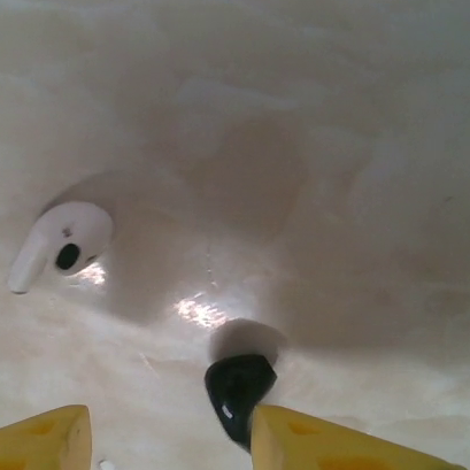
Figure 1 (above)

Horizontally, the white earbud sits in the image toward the left.
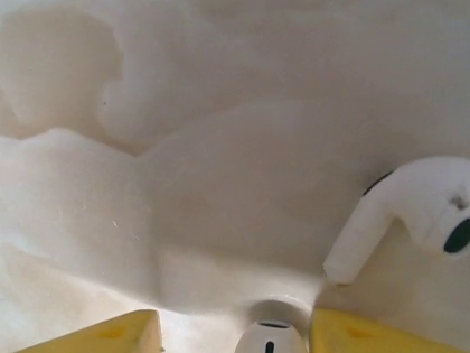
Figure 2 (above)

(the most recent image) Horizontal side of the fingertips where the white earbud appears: right
